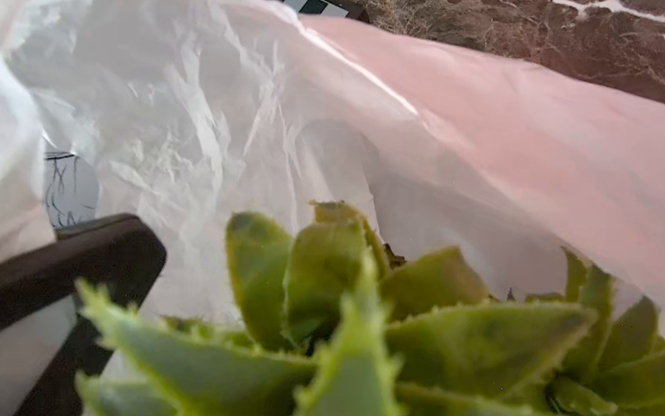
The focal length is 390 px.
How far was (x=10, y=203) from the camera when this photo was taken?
7.5cm

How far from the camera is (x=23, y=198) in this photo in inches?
3.03

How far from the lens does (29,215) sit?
7.9 centimetres

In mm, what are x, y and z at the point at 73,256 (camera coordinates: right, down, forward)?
(-56, 10, 86)

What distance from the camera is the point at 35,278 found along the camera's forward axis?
0.080 meters

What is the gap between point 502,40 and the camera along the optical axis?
1.351 feet

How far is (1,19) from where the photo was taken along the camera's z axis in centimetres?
8.7

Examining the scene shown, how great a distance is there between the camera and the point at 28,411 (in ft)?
0.298

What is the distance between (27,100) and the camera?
78mm

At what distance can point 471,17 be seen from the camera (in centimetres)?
43.5
